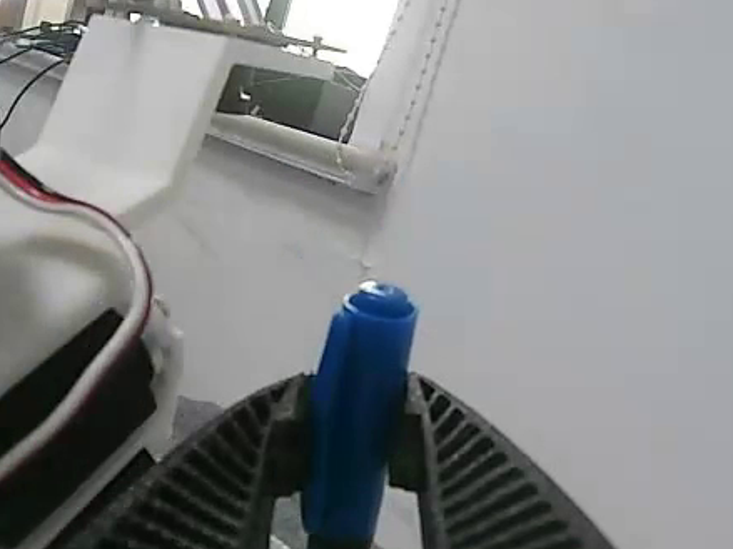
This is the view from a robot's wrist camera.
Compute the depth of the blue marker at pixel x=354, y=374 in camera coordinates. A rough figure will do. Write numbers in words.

twelve centimetres

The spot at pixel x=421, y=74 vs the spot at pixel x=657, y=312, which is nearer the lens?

the spot at pixel x=657, y=312

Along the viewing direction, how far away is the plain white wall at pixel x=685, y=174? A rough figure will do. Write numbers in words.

forty-two centimetres

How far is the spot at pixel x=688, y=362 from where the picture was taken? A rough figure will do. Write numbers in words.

forty-two centimetres

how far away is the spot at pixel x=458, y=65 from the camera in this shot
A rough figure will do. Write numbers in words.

fifty-three centimetres

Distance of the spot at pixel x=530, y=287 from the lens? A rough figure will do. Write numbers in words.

forty-eight centimetres

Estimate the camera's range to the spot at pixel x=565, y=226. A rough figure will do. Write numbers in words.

forty-seven centimetres

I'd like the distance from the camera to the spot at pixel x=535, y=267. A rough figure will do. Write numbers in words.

forty-eight centimetres

